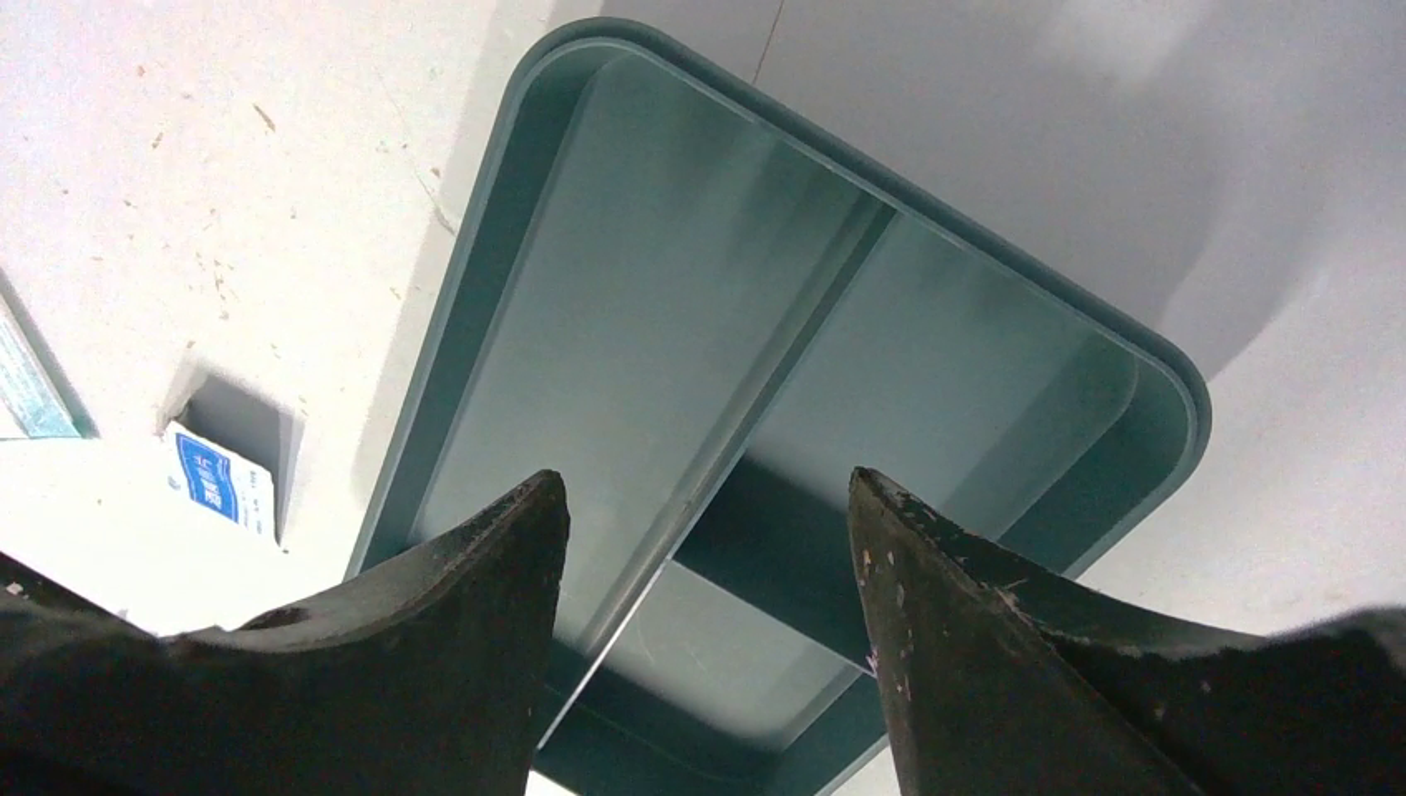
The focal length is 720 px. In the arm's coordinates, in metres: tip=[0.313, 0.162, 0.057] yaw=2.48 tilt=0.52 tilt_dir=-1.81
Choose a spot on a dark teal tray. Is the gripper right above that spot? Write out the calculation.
Dark teal tray: at (730, 324)
Spot straight below the gripper: (744, 403)
Error right in the image: about -0.004 m
Error up in the image: about 0.021 m
Image right, in the arm's axes = (cos(yaw), sin(yaw)) = (cos(2.48), sin(2.48)) = (-0.789, 0.614)
Image up, in the arm's axes = (-sin(yaw), cos(yaw)) = (-0.614, -0.789)
Move = error right * image right + error up * image up = -0.004 * (-0.789, 0.614) + 0.021 * (-0.614, -0.789) = (-0.010, -0.019) m
Target = tip + move = (0.313, 0.162) + (-0.010, -0.019) = (0.303, 0.143) m
Distance to move = sqrt((-0.010)^2 + (-0.019)^2) = 0.021 m
Lined up (within 0.02 m)? 0.021 >= 0.02, so no
